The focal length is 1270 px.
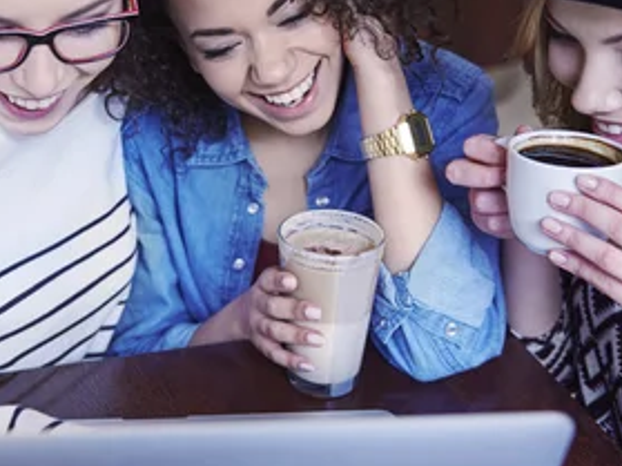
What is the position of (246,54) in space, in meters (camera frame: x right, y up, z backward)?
(-0.07, 0.20, -1.38)

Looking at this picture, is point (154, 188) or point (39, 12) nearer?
point (39, 12)

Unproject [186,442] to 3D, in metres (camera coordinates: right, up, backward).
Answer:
(-0.08, -0.13, -0.78)

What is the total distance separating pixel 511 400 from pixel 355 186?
1.25 feet

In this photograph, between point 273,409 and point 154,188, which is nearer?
point 273,409

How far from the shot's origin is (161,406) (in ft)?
4.14

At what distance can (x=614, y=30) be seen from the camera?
127 centimetres

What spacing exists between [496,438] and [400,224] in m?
0.61

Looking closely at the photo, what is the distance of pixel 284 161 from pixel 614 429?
0.51 meters

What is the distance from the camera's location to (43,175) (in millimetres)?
1362

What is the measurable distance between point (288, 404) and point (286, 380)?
0.14ft

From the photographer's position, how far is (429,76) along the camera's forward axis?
1.57 metres

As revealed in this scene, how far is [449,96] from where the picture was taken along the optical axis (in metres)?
1.55

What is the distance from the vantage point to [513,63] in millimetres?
4353

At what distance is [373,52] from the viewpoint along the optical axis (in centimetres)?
144

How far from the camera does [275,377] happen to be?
132 cm

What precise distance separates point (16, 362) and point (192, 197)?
291 millimetres

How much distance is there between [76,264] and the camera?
140 cm

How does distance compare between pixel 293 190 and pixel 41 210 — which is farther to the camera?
pixel 293 190

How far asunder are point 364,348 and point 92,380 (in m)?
0.29

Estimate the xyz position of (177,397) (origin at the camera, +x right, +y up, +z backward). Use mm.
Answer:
(-134, -165, -1281)
